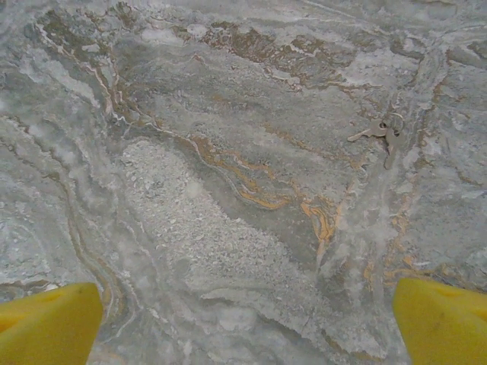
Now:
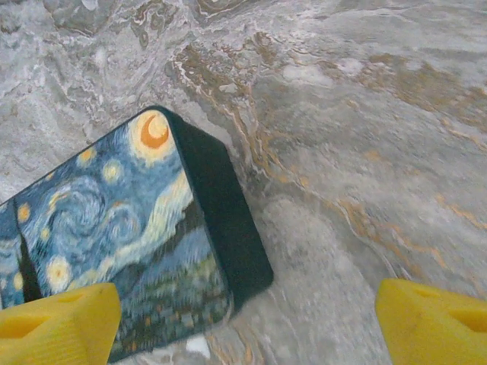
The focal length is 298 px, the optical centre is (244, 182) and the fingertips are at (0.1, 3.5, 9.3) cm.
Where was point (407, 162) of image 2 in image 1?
[242, 100]
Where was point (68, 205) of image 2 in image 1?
out of view
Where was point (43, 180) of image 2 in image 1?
out of view
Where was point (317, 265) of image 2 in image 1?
[172, 193]
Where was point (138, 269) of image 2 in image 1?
out of view
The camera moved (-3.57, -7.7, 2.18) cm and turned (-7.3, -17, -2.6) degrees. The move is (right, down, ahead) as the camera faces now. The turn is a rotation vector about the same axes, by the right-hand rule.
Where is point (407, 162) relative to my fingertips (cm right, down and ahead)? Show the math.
In image 1: (242, 100)
Lens distortion: small
With the camera's turn undone = (242, 100) rotated by (7.3, 17, 2.6) degrees = (340, 54)
Disparity in y = 54 - 162 = -108 px
Pixels from centre = 54 - 182 = -128 px
Depth = (focal length * move down - pixels from centre * move ahead) / disparity = (298 * (-7.7) - (-128) * 2.18) / (-108) = (-2294.6 - (-279.04)) / (-108) = -2015.56 / (-108) = 18.7 cm
Right of the camera = (x - centre x) * depth / focal length = (407 - 244) * 18.7 / 298 = 10.2 cm
Down from the camera = (y - centre y) * depth / focal length = (162 - 182) * 18.7 / 298 = -1.3 cm
From the fingertips = (right, down, depth) - fingertips = (10.2, -1.3, 18.7) - (0.1, 3.5, 9.3) = (10.1, -4.8, 9.4) cm
Between the fingers? no
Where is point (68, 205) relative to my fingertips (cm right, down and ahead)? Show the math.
In image 1: out of view, so can't triangulate
Depth by eye ≈ 19.1 cm
Right of the camera = (x - centre x) * depth / focal length = (68 - 244) * 19.1 / 298 = -11.3 cm
Down from the camera = (y - centre y) * depth / focal length = (205 - 182) * 19.1 / 298 = 1.5 cm
From the fingertips = (right, down, depth) - fingertips = (-11.3, 1.5, 19.1) - (0.1, 3.5, 9.3) = (-11.4, -2.0, 9.8) cm
Between the fingers? no
